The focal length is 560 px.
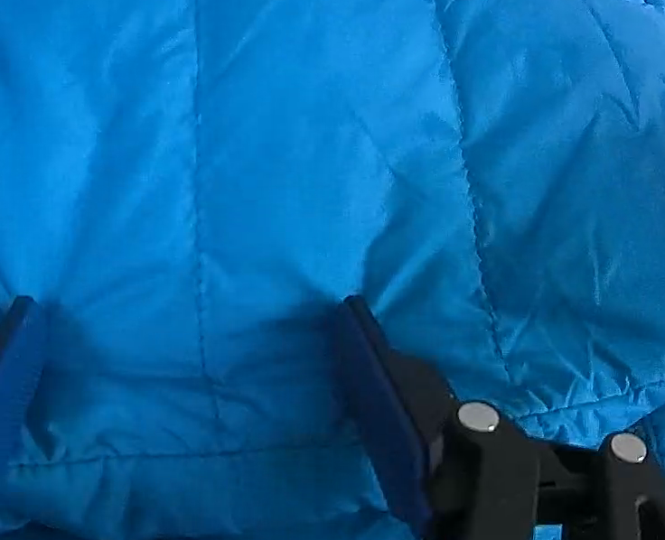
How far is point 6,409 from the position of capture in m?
0.08

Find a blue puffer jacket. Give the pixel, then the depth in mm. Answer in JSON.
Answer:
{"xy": [185, 143], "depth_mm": 112}

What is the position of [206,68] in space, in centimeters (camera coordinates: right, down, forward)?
(-2.8, -4.5, 11.7)

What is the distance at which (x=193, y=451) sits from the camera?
0.10m

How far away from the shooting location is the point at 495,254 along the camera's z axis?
4.85 inches

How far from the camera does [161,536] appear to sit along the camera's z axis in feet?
0.30

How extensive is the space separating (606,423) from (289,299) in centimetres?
7.9

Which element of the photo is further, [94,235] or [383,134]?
[383,134]

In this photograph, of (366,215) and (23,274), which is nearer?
(23,274)

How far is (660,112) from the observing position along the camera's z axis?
0.15 meters

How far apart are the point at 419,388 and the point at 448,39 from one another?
0.10 metres

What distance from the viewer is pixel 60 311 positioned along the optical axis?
99mm

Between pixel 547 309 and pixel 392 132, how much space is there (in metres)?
0.05

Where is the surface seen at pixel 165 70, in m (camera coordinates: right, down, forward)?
(-0.036, -0.044, 0.114)

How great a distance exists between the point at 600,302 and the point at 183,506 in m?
0.10

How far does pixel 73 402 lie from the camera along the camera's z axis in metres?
0.10

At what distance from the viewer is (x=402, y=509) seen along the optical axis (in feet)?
0.26
